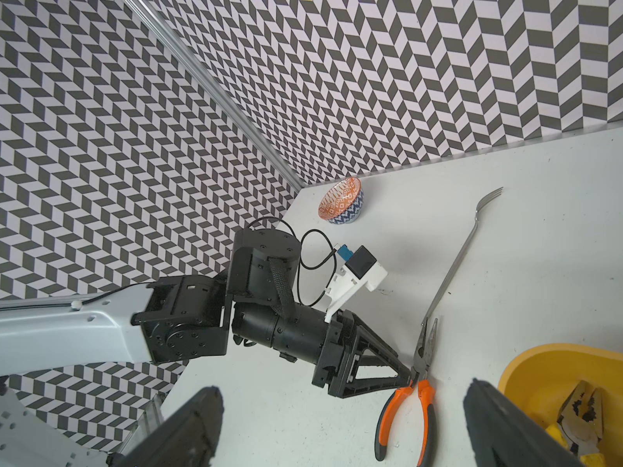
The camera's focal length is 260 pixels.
How far is point (499,436) from me, looking through this camera? roughly 6.4 cm
How far away from the viewer does point (121,244) sit? roughly 65.5 cm
Which is the far one, point (521,175) or point (128,428)? point (128,428)
